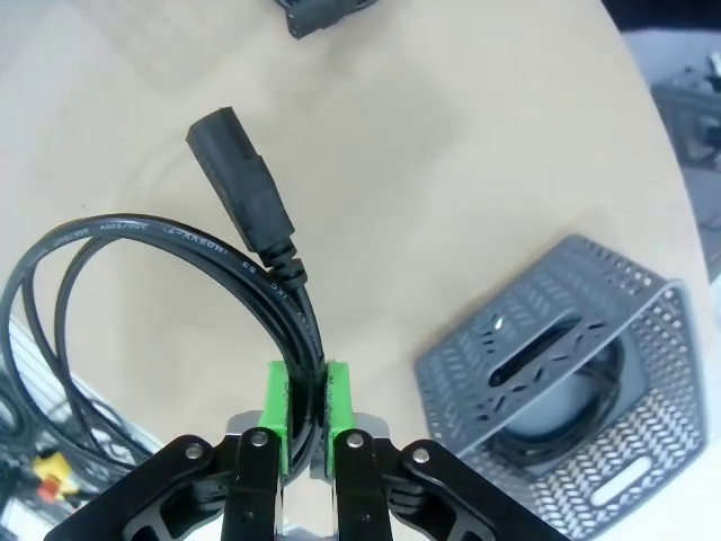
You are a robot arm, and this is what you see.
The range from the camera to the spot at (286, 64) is 9.9 in.
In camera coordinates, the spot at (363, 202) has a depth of 11.8 in.
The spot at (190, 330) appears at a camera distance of 13.0 in.
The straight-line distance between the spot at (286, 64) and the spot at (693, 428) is 21.4 in.
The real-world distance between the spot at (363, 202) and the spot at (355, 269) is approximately 2.1 in.
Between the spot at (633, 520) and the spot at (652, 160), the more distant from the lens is the spot at (633, 520).
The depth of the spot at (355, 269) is 12.7 in.
